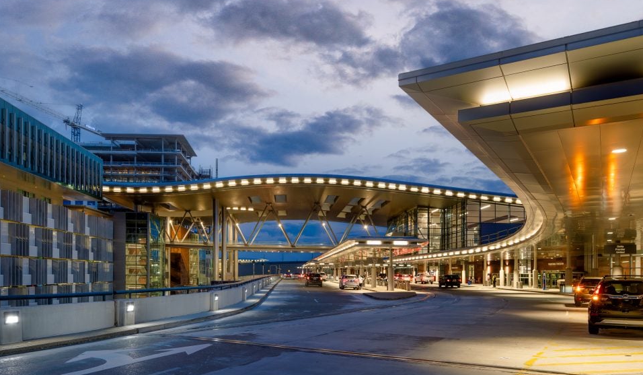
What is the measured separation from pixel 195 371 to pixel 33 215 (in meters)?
36.4

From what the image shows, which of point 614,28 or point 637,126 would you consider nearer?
point 614,28

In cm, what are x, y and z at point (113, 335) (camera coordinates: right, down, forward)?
(-557, 396, 1558)

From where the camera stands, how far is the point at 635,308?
657 inches

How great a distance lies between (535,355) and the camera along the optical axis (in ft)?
41.4

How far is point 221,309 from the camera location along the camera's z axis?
2565 centimetres

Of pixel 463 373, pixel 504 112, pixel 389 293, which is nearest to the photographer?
pixel 463 373

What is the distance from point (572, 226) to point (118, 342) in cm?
3382

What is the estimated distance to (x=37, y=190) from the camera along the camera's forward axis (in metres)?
46.7

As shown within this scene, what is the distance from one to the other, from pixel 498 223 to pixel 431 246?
996 centimetres

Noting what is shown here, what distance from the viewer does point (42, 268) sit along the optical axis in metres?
42.6

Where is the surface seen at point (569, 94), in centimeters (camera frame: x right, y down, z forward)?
(511, -191, 1201)

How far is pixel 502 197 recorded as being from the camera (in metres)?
69.4

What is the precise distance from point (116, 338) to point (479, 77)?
36.9 ft

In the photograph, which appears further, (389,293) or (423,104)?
(389,293)

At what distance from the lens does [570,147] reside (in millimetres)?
16195

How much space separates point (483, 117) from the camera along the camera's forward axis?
13237 millimetres

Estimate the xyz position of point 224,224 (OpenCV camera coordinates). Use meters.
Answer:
(-13.11, 4.99, 78.53)

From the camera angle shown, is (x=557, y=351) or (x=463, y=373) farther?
(x=557, y=351)

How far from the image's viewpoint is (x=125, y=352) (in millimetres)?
12829

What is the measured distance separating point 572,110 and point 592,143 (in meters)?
3.84

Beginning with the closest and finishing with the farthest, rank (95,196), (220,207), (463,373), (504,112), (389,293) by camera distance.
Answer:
1. (463,373)
2. (504,112)
3. (389,293)
4. (95,196)
5. (220,207)

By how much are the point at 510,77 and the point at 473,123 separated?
1.40m
